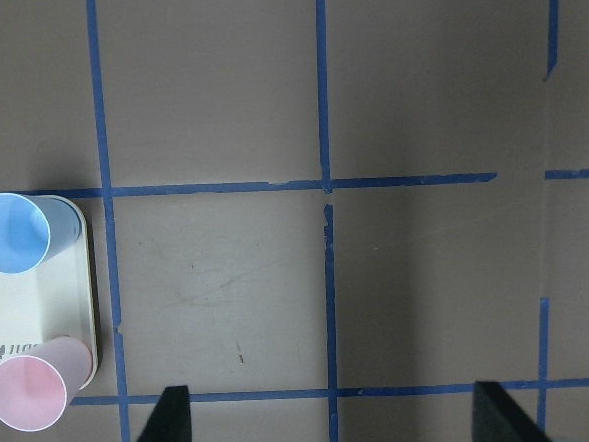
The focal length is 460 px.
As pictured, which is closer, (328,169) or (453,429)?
(328,169)

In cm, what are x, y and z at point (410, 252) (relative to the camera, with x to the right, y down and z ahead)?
(12.8, 3.5, 51.1)

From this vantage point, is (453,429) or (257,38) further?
(453,429)

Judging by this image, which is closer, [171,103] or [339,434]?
[171,103]

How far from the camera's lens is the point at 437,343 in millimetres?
522

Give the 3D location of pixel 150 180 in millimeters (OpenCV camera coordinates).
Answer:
(-156, -44, 502)

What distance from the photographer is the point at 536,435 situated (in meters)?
0.11

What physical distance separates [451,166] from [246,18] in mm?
268

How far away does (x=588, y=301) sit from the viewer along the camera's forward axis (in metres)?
0.52

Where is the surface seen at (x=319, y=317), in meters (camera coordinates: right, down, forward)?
(0.028, 0.109, 0.519)

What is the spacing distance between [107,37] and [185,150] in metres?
0.14

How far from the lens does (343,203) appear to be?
50.5 centimetres

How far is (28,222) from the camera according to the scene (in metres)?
0.49

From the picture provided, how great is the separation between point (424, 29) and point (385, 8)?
0.05 metres

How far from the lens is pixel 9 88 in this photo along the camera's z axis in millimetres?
490

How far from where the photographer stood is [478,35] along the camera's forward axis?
487mm

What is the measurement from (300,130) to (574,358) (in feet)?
1.33

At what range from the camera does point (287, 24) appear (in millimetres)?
485

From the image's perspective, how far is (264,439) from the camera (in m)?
0.53

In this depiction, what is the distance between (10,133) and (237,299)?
30.3cm

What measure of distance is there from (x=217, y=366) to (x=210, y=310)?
0.216 ft
